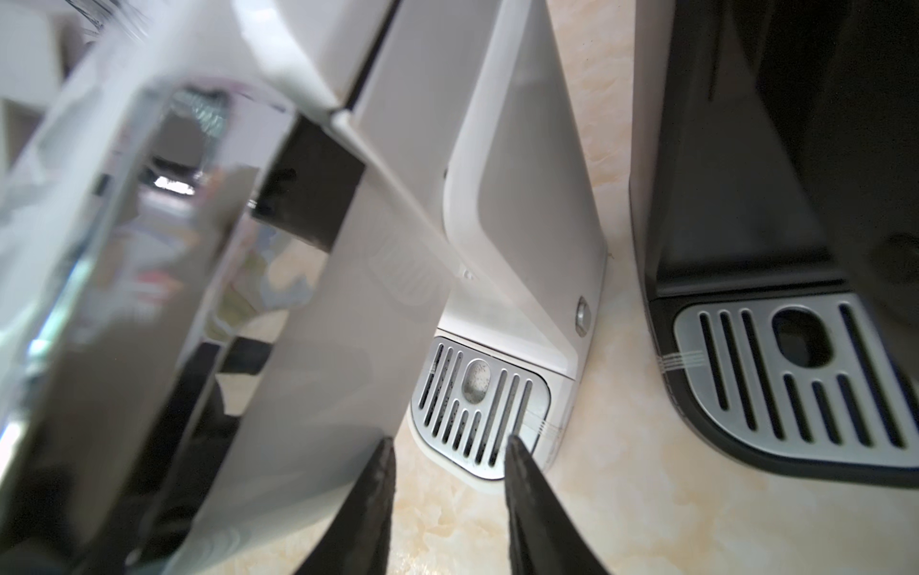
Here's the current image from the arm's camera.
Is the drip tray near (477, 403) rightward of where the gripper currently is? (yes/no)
yes
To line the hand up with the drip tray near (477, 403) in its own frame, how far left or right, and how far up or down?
1.8 cm right, then 8.4 cm down
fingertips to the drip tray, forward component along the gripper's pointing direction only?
9.9 cm
